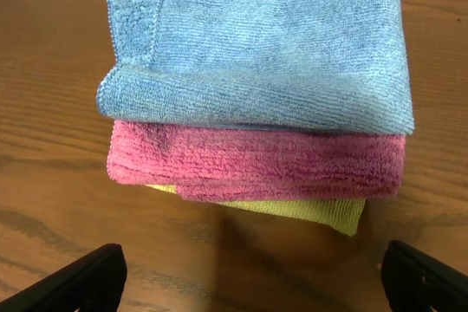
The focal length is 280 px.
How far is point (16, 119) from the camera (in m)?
0.233
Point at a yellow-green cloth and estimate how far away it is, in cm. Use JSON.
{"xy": [315, 212], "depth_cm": 16.6}
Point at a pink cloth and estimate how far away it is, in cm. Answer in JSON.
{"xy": [255, 165], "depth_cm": 14.3}
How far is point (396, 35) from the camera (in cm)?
13.7
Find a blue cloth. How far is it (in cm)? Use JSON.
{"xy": [263, 61], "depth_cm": 14.3}
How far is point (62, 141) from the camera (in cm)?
22.1
